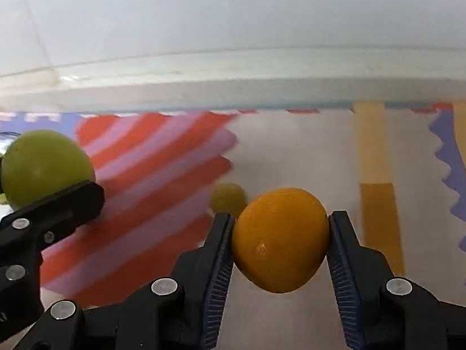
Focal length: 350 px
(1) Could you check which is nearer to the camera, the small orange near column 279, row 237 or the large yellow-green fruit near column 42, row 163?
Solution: The small orange.
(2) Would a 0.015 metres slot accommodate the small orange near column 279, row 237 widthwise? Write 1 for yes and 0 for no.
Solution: 0
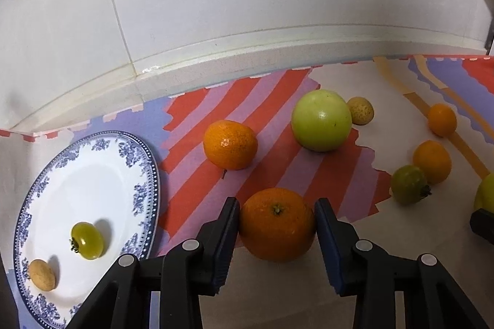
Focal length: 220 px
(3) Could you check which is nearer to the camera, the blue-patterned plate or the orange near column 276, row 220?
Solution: The orange.
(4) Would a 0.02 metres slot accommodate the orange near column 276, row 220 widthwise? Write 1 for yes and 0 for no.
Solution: 0
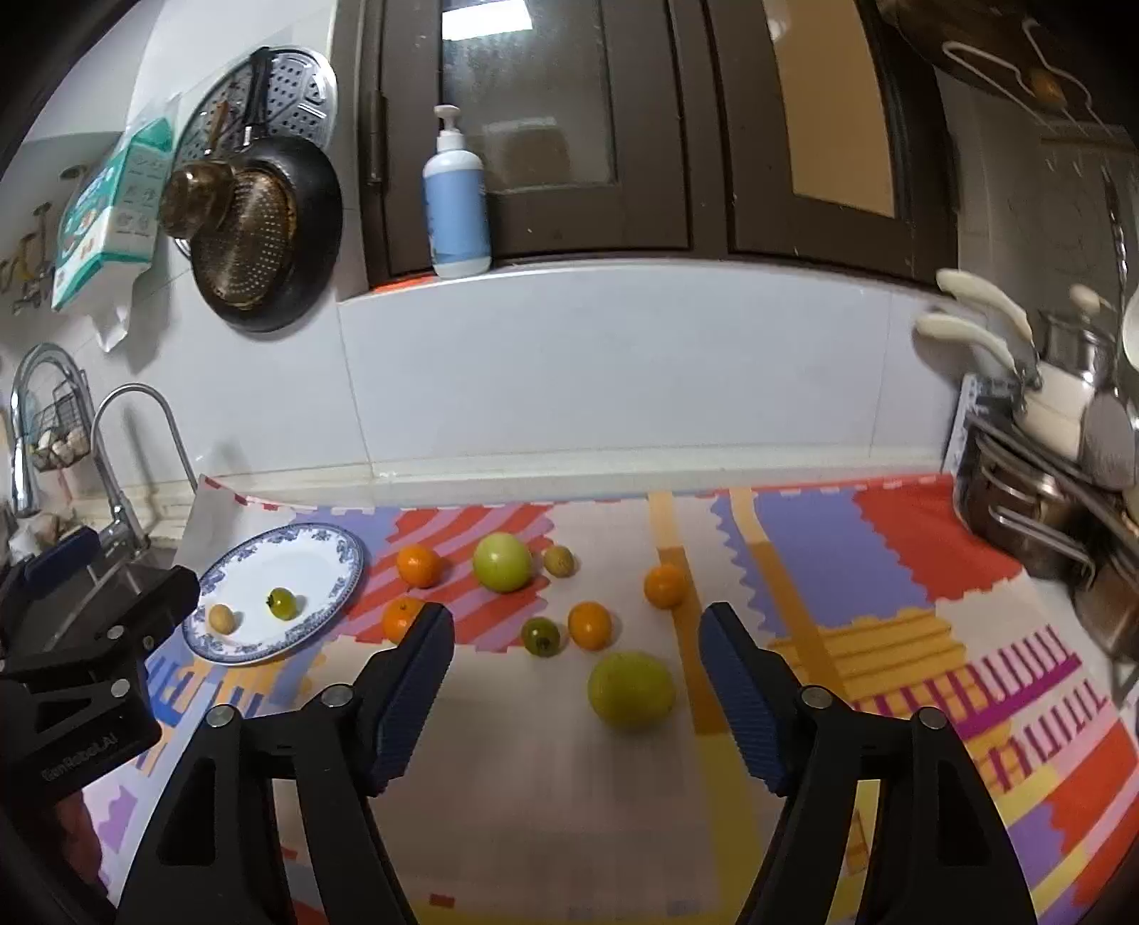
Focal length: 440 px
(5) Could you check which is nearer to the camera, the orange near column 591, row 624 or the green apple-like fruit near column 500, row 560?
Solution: The orange.
